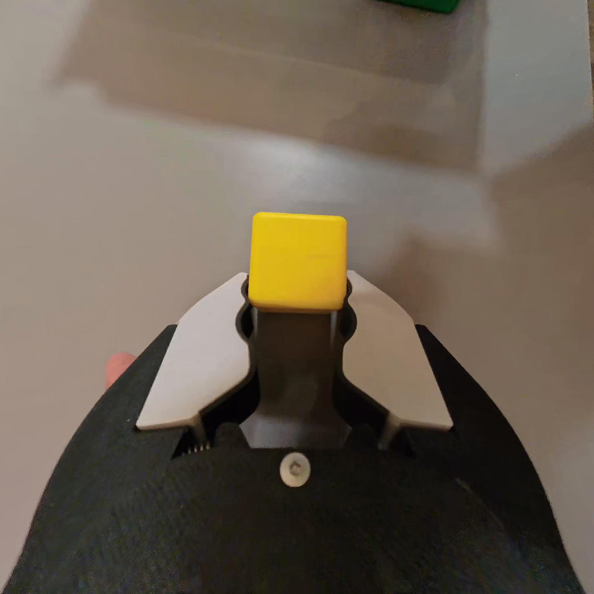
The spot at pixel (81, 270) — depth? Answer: Approximately 14.8 cm
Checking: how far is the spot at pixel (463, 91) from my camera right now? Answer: Approximately 18.4 cm
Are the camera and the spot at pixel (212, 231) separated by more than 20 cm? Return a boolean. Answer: False
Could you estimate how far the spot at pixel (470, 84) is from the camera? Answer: Approximately 18.5 cm
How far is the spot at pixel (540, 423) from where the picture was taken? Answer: Approximately 14.1 cm
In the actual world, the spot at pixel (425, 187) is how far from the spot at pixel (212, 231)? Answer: Approximately 13.9 cm
